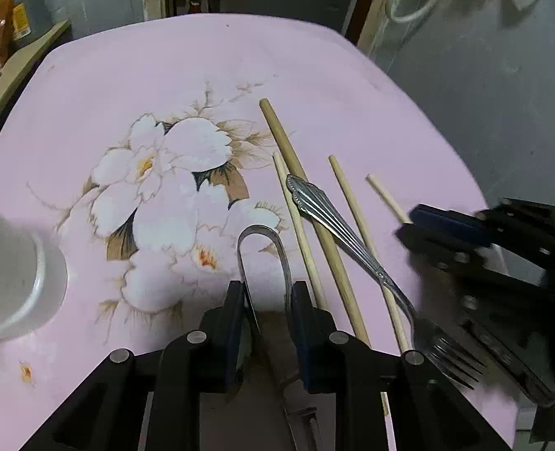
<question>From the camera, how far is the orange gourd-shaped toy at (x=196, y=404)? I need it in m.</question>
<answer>Orange gourd-shaped toy not found.</answer>
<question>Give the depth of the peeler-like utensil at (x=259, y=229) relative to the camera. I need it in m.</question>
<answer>0.14 metres.</answer>
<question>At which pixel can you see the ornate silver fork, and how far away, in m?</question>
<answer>(x=347, y=235), 0.15 metres</answer>
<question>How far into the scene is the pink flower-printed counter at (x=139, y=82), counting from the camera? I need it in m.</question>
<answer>0.18 metres.</answer>
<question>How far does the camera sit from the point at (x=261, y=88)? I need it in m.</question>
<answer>0.20 metres.</answer>
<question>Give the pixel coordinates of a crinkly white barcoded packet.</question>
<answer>No crinkly white barcoded packet in this image.</answer>
